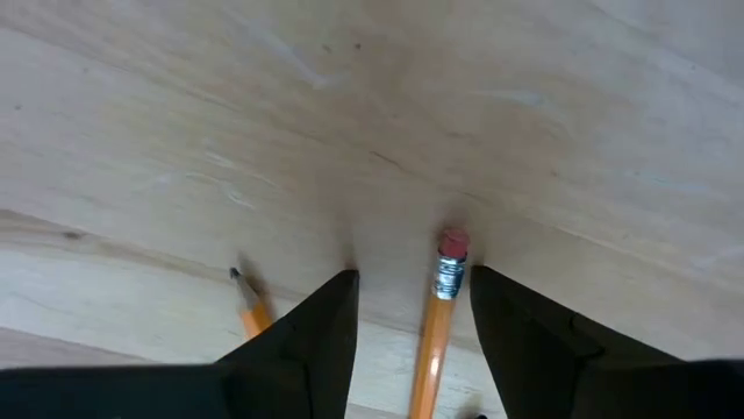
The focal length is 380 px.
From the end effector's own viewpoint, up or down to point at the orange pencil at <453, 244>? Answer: up
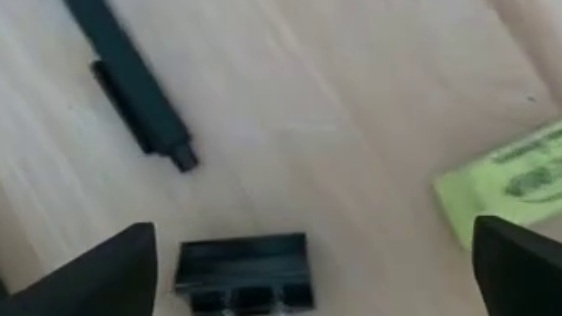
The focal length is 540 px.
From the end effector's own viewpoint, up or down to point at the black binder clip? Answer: down
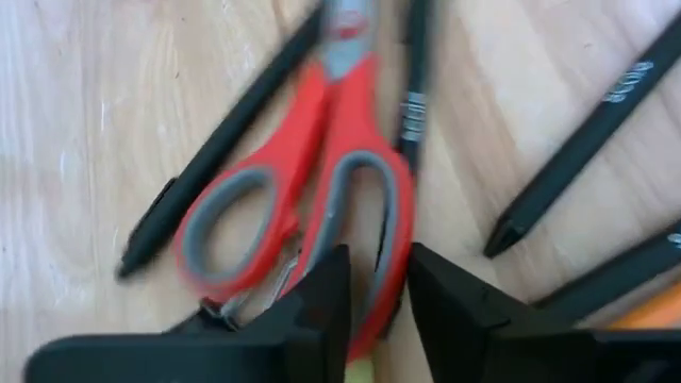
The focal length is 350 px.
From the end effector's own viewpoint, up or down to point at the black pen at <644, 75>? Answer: up
